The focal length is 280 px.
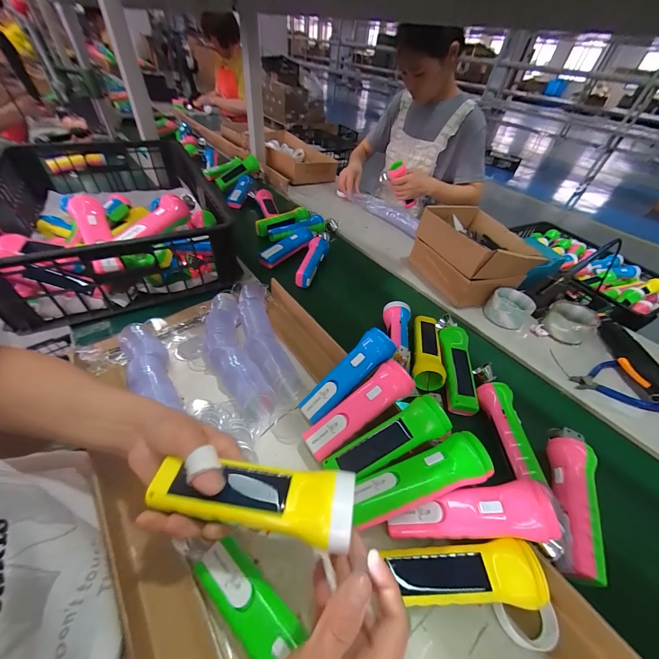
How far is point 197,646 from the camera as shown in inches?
9.79

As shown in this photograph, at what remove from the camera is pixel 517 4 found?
0.316 m

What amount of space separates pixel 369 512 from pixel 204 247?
0.522 meters

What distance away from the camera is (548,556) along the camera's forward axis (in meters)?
0.281

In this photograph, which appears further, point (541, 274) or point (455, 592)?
point (541, 274)

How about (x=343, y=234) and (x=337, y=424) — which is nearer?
(x=337, y=424)

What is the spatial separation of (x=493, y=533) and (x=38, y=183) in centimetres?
122.4

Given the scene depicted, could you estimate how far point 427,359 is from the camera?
46.5cm

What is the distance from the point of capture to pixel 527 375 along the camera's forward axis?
0.535 m

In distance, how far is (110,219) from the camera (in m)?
0.551

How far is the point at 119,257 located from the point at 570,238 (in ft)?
5.626

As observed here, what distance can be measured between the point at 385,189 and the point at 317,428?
1.094m

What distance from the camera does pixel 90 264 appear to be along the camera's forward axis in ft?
1.521

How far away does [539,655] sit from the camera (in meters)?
0.261

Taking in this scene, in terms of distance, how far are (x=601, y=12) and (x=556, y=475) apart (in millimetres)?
608

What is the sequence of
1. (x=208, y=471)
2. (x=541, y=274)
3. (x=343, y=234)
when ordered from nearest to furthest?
(x=208, y=471), (x=541, y=274), (x=343, y=234)

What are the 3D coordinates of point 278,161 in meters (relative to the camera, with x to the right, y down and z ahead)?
(-0.195, -0.639, 1.065)

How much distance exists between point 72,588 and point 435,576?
31.2 cm

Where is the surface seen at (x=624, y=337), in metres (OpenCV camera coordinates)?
(0.619, 0.018, 0.587)

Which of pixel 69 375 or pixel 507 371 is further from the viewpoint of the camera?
pixel 507 371

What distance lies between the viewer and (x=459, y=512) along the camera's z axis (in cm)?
29.0

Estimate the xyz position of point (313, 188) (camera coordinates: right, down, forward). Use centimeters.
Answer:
(-6.2, -54.2, 107.5)

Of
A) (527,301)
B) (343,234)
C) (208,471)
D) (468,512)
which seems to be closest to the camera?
(208,471)
